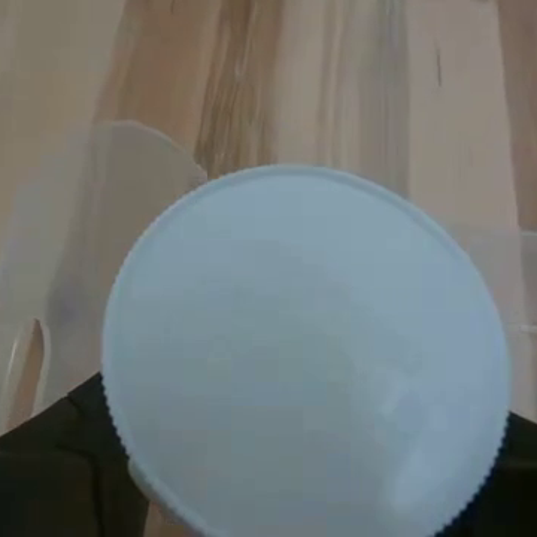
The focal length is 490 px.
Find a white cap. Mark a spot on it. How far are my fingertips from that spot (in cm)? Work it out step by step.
Where the fingertips would meet: at (255, 353), depth ≈ 10.9 cm
White cap: at (305, 343), depth ≈ 5.9 cm
Ahead = object depth − fingertip depth = 5.9 − 10.9 = -5.0 cm
Right of the fingertips ≈ 0.1 cm
Down from the fingertips ≈ -1.0 cm
Total distance = √(ahead² + right² + down²) = √((-5.0)² + 0.1² + (-1.0)²) = 5.1 cm
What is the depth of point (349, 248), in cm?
6.4
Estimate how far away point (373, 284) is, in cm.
6.2
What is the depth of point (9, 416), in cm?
15.5
